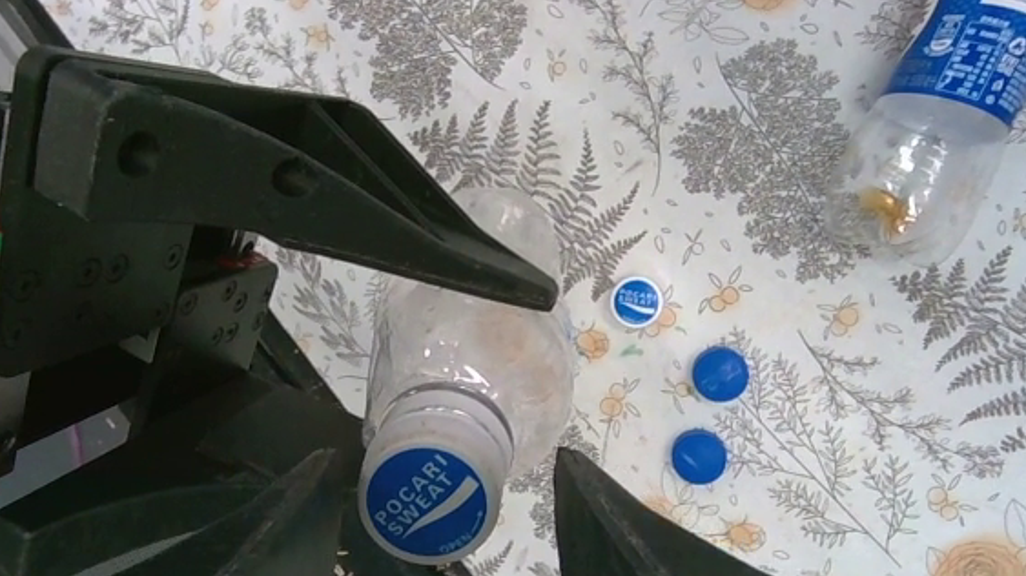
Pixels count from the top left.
### Scanning the image from right to left, is the blue cap at <698, 451> passed before the bottle at <472, 374>? Answer in JSON.
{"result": "yes"}

### If I nudge the bottle at <472, 374> closer to the blue cap at <698, 451>, which way does it travel in the photo, left or right? Answer in JSON.
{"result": "right"}

### Would a depth camera at this viewpoint give the bottle at <472, 374> a lesser depth reading than the blue cap at <698, 451>? Answer in JSON.
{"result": "yes"}

